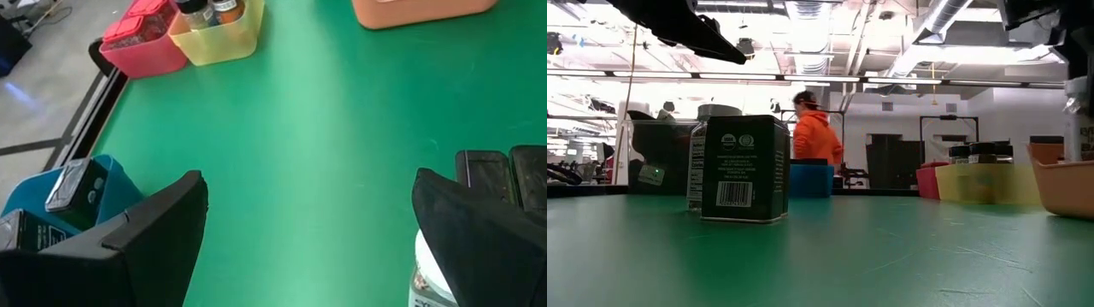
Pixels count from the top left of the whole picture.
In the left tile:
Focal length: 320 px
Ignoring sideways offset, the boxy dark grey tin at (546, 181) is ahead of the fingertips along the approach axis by 7.6cm.
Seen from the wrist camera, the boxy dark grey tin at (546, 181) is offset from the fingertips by 15.2cm to the right.
